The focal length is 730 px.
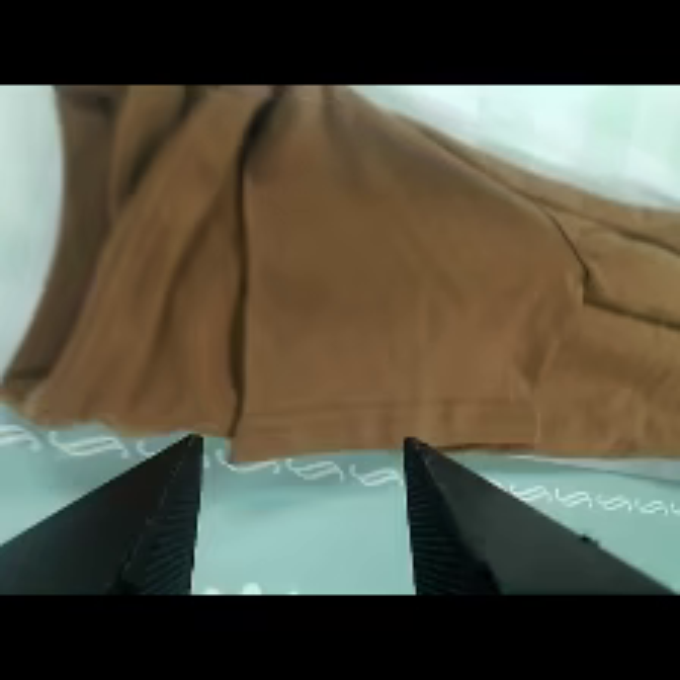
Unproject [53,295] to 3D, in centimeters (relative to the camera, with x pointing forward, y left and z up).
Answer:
(27.8, 10.1, 2.1)

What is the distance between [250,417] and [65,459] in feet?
0.255

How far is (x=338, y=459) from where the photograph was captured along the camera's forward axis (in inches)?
13.40

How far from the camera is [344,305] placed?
337 mm

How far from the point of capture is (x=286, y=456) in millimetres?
327

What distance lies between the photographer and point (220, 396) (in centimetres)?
30.9

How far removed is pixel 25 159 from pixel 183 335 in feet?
0.293

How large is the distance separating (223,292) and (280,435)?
0.068 metres

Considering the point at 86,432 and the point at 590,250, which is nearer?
the point at 86,432

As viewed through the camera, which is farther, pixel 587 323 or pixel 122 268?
pixel 587 323

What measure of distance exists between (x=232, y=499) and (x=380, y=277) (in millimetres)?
124

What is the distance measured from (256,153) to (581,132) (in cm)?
20.2

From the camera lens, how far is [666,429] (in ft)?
1.456

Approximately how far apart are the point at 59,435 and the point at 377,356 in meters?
0.147

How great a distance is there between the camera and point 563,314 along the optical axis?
0.403 meters

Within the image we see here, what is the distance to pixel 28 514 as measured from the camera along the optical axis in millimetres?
274

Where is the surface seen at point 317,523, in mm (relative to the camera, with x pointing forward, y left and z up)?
(335, 0, -79)

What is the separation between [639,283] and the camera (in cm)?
42.9

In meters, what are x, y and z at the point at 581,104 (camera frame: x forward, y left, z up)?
(0.408, -0.148, 0.139)

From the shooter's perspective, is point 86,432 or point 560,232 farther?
point 560,232

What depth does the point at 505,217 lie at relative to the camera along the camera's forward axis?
0.383 meters
